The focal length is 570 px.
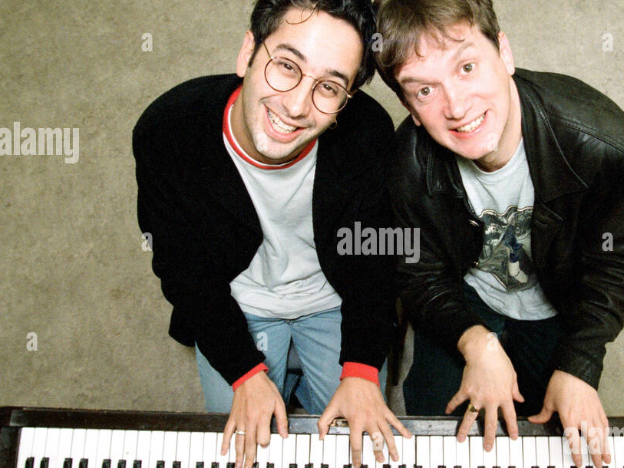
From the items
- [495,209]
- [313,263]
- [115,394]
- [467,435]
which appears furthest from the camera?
[115,394]

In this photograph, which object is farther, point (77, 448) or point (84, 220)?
point (84, 220)

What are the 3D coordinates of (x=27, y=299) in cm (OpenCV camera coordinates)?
(-110, 26, 237)

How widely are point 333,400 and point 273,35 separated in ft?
2.91

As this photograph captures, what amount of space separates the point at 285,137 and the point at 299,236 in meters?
0.37

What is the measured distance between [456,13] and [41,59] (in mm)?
1969

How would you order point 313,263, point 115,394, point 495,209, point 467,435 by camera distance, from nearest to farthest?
point 467,435
point 495,209
point 313,263
point 115,394

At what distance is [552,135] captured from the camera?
4.33ft

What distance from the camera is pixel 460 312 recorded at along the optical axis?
1506mm

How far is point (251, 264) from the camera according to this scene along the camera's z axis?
69.8 inches

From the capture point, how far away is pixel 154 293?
7.65 feet

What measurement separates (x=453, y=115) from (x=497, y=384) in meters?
0.64

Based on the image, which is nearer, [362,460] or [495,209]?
[362,460]

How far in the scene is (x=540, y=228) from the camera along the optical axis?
1.41m

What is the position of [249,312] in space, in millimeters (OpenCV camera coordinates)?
(-193, 252, 1831)

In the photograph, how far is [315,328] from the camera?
6.11 feet

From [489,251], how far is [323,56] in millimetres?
697

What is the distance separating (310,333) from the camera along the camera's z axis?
187cm

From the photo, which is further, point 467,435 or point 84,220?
point 84,220

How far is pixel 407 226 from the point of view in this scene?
5.02 feet

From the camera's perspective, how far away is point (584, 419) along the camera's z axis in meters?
1.23

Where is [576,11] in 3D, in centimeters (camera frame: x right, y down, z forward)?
(111, -93, 235)

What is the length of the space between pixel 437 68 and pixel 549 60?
1325 mm
